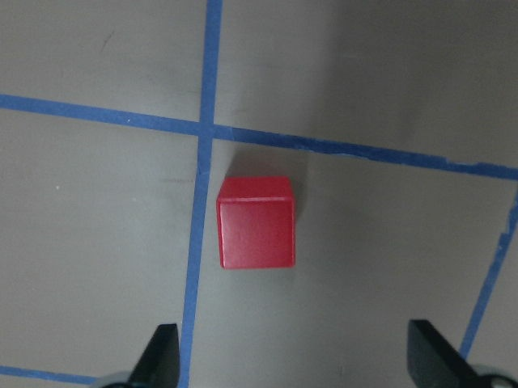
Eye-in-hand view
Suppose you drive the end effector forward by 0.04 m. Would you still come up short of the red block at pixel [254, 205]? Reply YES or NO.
YES
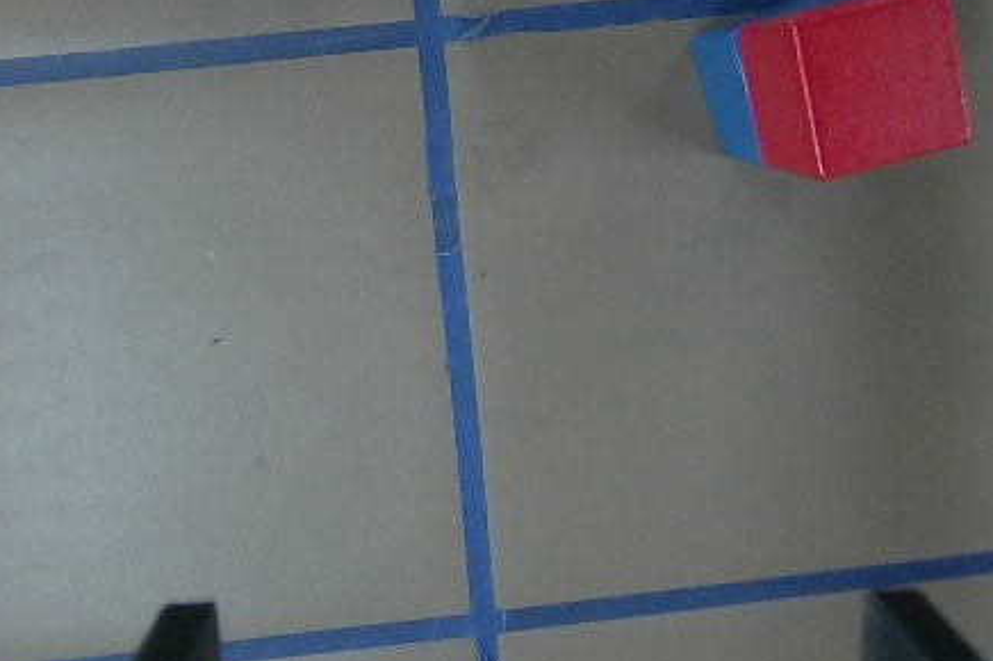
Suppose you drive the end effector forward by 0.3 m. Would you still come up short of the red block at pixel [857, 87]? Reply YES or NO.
NO
